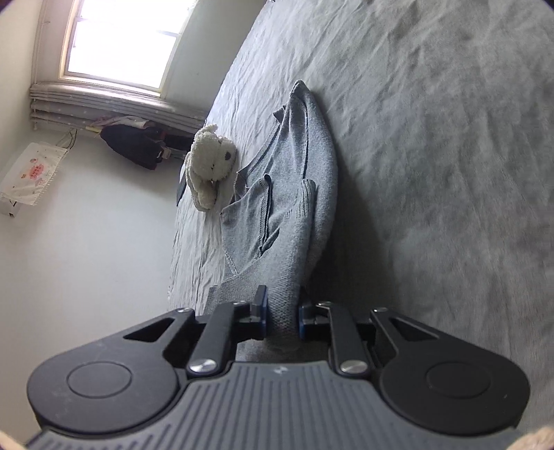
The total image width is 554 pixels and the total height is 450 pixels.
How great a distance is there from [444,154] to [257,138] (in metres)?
0.423

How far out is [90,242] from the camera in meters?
1.769

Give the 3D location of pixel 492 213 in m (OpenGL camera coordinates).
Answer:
(0.124, 0.009, -0.111)

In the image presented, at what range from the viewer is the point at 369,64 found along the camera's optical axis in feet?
0.763

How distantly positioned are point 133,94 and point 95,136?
0.674 m

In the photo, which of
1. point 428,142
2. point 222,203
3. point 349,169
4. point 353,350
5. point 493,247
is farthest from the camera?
point 222,203

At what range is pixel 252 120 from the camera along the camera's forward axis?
57.0cm

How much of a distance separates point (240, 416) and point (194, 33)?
268.6 centimetres

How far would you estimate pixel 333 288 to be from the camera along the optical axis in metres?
0.222

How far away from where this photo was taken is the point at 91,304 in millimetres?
1530

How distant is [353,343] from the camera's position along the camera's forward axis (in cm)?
6.7

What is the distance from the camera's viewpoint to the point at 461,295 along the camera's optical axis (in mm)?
120

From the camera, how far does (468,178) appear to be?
0.416 ft

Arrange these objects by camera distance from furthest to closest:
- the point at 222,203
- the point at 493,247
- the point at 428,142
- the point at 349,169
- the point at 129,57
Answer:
the point at 129,57
the point at 222,203
the point at 349,169
the point at 428,142
the point at 493,247

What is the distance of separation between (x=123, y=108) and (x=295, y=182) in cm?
272.8

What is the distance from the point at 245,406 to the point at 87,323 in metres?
2.100

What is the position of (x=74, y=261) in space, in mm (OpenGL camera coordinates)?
(-1675, -272, -1602)

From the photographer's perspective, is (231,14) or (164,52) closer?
(231,14)

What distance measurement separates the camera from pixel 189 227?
1076 millimetres

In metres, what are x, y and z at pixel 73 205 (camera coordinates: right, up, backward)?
(-1.891, 0.219, -1.811)

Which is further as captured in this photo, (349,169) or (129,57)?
(129,57)

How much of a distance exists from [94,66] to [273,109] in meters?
2.894

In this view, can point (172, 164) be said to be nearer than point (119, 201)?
No
